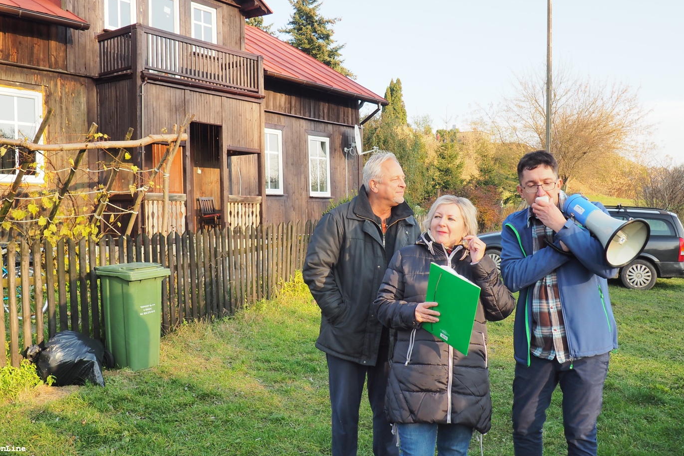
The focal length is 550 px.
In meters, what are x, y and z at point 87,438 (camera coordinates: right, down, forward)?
(-1.81, 1.50, 3.90)

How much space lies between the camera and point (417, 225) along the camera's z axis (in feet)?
11.3

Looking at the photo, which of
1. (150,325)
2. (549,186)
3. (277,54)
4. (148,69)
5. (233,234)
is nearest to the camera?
(549,186)

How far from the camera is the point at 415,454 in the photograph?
2603mm

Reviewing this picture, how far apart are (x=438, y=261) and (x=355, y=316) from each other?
73 centimetres

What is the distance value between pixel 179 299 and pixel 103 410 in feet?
8.07

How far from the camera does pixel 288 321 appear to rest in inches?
300

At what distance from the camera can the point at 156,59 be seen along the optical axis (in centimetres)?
1061

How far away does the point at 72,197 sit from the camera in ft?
20.9

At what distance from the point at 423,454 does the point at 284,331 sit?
15.3 feet

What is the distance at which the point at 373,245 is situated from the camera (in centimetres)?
333

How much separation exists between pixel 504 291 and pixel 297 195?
12.8m

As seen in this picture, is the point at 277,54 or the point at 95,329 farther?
the point at 277,54

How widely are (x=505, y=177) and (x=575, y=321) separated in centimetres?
2756

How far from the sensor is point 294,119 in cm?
1511

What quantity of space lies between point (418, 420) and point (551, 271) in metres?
1.03

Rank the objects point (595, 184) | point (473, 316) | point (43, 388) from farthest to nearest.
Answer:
point (595, 184) → point (43, 388) → point (473, 316)

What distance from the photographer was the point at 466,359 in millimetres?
2635

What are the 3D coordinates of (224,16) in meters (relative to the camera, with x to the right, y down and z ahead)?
(-2.91, -5.25, 13.54)

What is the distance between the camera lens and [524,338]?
2.97 m

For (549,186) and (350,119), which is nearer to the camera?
(549,186)

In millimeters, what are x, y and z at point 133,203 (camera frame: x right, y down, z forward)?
(-4096, -487, 10757)
